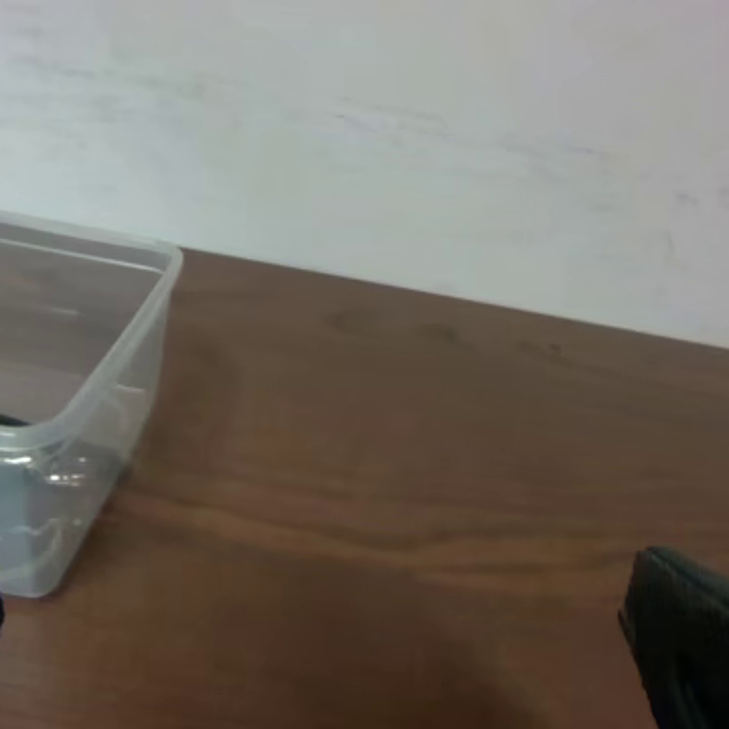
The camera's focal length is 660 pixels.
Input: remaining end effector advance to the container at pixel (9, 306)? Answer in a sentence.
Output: Moving straight along its axis, the tool tip reaches the level of the container at pixel (9, 306) after 31 centimeters.
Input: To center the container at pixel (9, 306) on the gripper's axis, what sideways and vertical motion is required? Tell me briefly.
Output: It's 19 centimeters to the left and 7 centimeters down.
